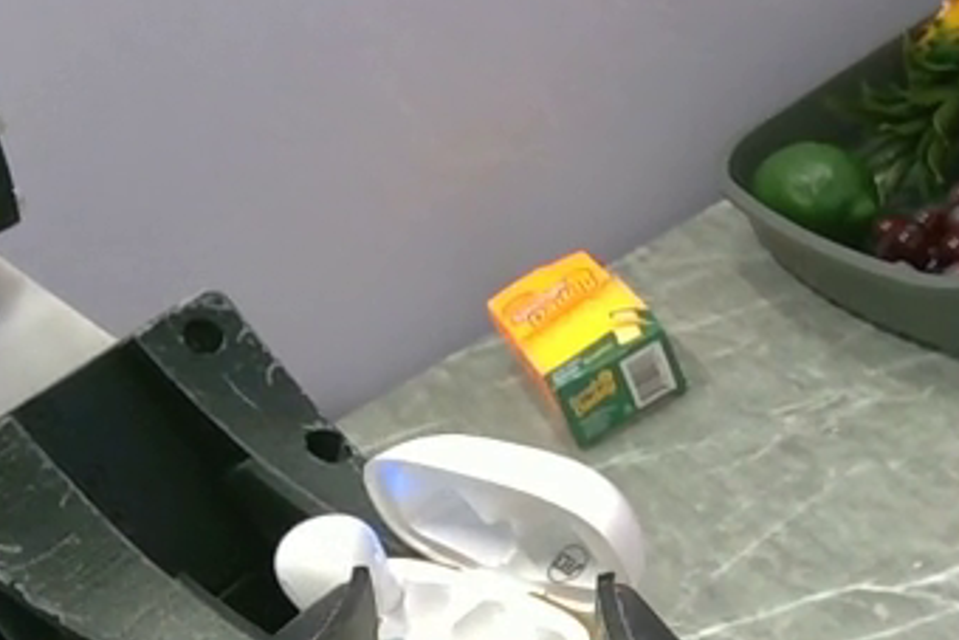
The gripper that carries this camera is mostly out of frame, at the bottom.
Input: Question for the scene: gripper goes 3.7 cm ahead in its facing direction — is the charging case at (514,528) still beyond it? (Y/N)
Output: N
